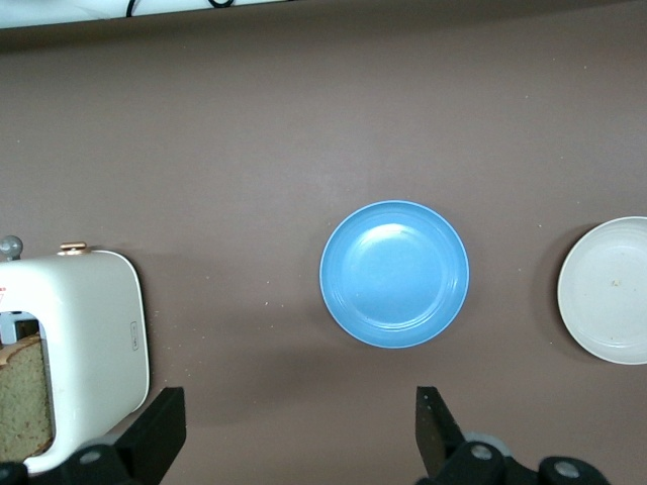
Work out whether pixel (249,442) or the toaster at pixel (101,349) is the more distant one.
Pixel (249,442).
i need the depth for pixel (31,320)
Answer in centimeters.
41.1cm.
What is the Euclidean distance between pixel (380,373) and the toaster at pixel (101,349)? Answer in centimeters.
Straight line: 35.5cm.
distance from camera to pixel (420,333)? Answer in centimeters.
Pixel (420,333) sits about 53.2cm away.
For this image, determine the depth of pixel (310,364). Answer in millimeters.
Somewhere near 553mm.
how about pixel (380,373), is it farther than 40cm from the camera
Yes
